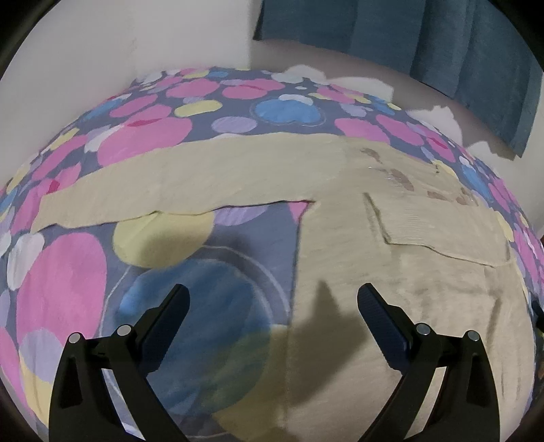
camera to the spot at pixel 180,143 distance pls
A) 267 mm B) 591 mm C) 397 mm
A)
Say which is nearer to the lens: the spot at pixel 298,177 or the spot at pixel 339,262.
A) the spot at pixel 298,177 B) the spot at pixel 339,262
B)
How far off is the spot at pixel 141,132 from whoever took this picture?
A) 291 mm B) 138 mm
A)
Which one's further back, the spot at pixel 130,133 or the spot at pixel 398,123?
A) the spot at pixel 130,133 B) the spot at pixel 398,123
B)
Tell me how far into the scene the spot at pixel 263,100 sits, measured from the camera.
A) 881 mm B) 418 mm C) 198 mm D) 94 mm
B)
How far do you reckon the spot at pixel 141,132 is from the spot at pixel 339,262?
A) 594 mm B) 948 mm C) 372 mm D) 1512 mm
C)
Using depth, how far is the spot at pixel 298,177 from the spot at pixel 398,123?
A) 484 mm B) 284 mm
A)
